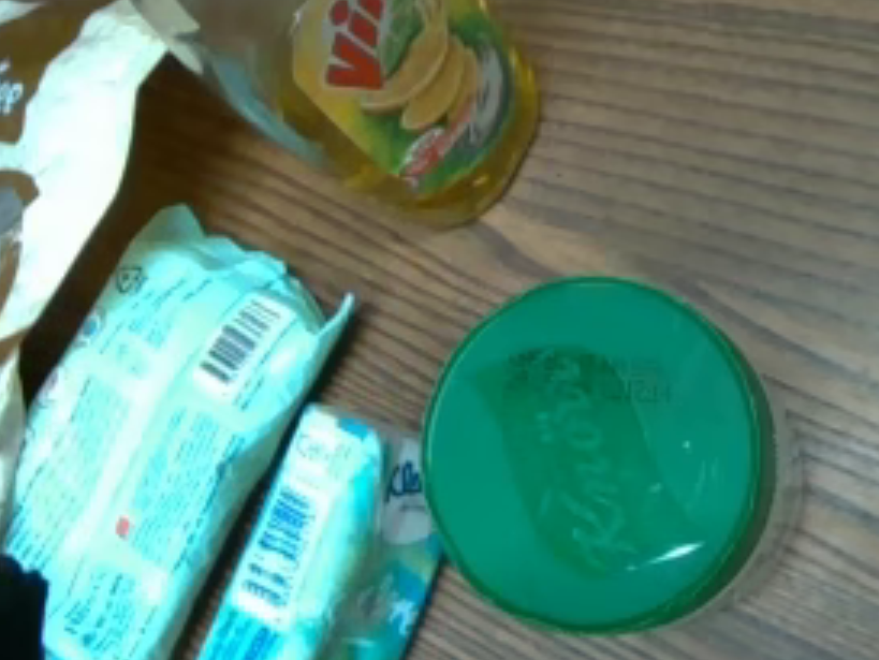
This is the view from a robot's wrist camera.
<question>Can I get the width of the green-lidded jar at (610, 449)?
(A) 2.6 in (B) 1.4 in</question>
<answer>A</answer>
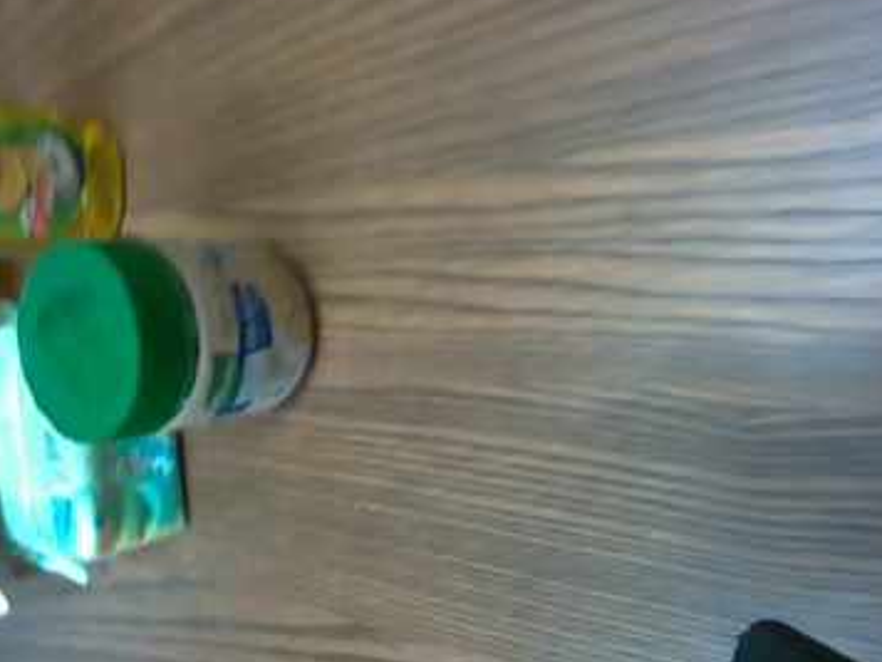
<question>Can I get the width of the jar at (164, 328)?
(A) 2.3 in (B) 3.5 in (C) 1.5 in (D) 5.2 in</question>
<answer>A</answer>
